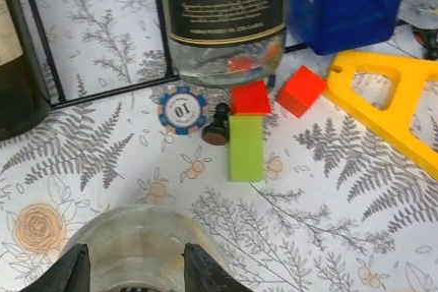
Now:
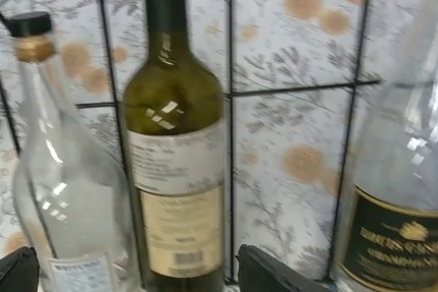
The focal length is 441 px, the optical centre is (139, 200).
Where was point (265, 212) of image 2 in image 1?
[95, 22]
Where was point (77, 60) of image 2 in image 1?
out of view
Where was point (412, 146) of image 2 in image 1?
out of view
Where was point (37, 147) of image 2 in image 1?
out of view
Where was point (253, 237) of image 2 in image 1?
[85, 53]
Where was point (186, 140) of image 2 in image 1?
out of view
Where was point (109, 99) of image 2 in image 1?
out of view
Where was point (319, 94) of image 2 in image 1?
out of view
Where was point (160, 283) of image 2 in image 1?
out of view
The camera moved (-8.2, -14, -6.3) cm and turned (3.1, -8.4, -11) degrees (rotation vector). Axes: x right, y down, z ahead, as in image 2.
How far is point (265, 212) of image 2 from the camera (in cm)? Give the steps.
Same point in image 1: (95, 22)
Lens distortion: small
With the camera's turn undone = (95, 22) rotated by (-3.1, 8.4, 11) degrees = (192, 50)
Parallax in y = 50 - 212 = -162 px
Pixels from centre = 50 - 200 = -150 px
Depth = (focal length * move down - pixels from centre * move ahead) / parallax = (441 * (-14) - (-150) * (-6.3)) / (-162) = (-6174 - 945) / (-162) = -7119 / (-162) = 43.9 cm
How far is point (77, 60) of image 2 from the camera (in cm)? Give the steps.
Same point in image 1: out of view, so can't triangulate
Estimated depth ≈ 50.5 cm
